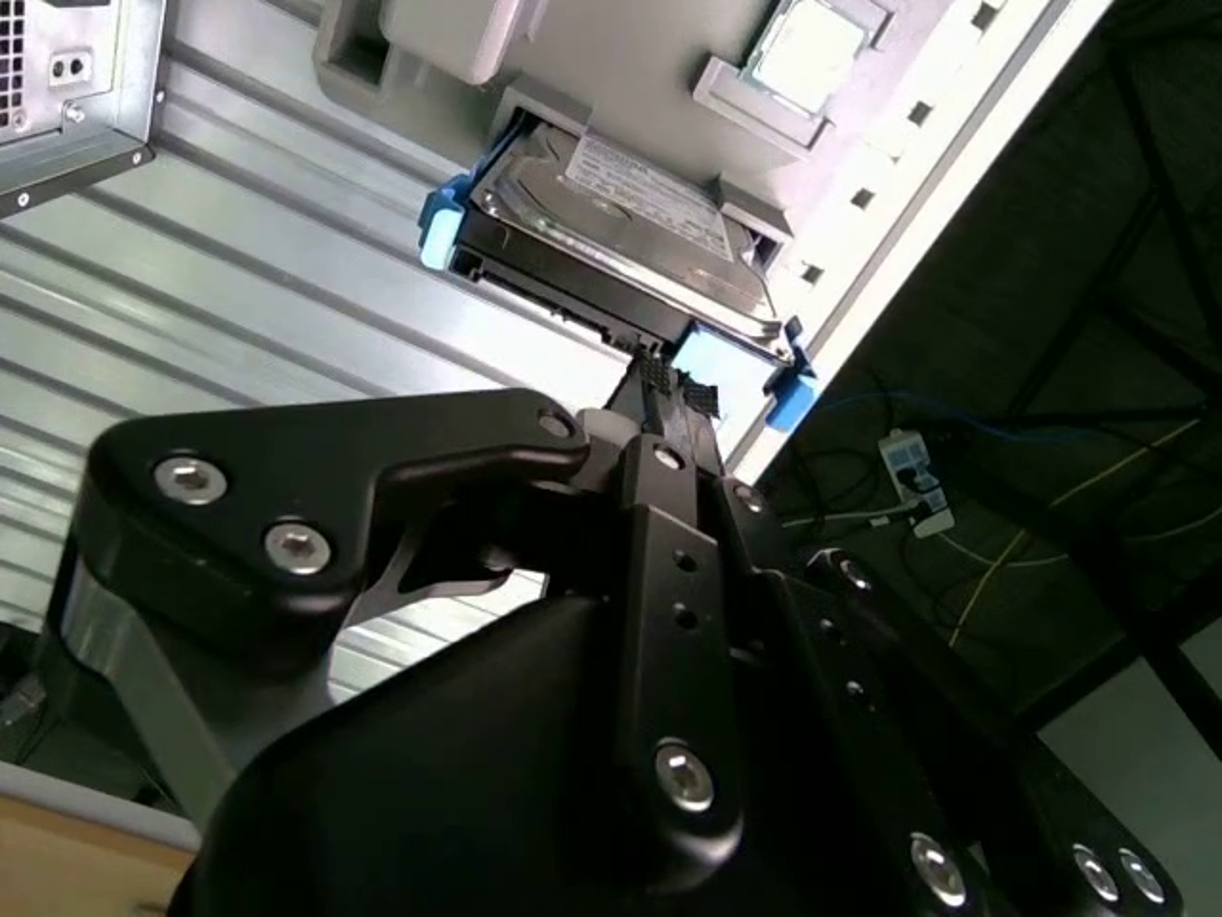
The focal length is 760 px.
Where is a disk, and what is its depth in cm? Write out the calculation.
Pixel: (638, 213)
Opposite edges: (503, 155), (762, 286)
Size in the image = √((762 - 503)² + (286 - 155)²) = 290 px
Real size ≈ 9.0 cm
Distance = focal length · real size / size in the image = 760 · 9.0 / 290 = 23.6 cm
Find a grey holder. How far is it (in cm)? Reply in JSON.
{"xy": [443, 42], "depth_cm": 18.2}
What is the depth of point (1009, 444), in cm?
131.4
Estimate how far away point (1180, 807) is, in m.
1.390
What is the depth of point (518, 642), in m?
0.079
